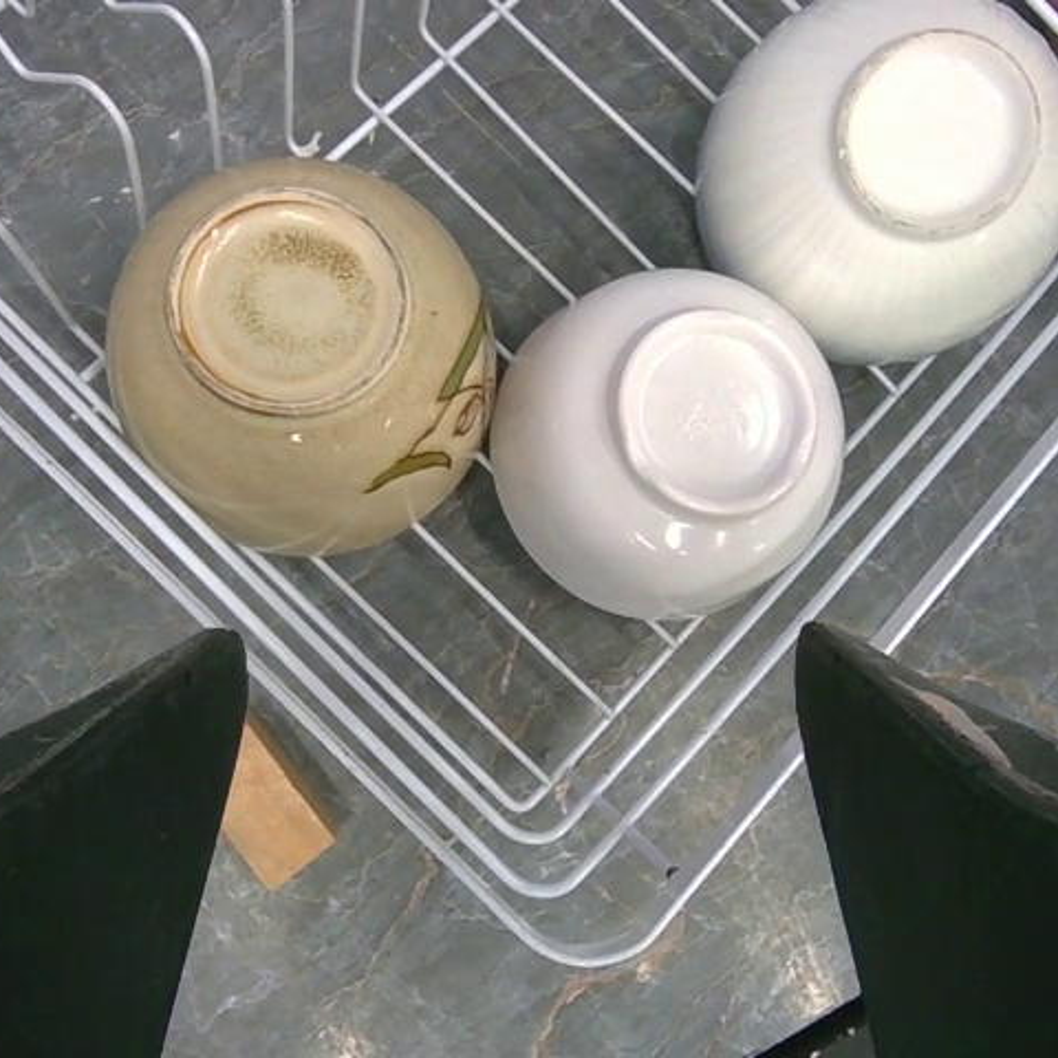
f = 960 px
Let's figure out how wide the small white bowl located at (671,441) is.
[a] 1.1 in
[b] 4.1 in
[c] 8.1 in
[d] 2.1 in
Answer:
[b]
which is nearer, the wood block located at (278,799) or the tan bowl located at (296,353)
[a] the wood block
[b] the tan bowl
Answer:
[b]
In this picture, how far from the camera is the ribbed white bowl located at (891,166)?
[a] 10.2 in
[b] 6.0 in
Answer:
[a]
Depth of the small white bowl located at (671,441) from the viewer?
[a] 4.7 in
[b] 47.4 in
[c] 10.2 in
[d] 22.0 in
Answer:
[c]
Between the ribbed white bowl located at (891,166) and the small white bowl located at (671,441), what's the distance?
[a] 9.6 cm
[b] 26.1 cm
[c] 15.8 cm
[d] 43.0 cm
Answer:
[a]
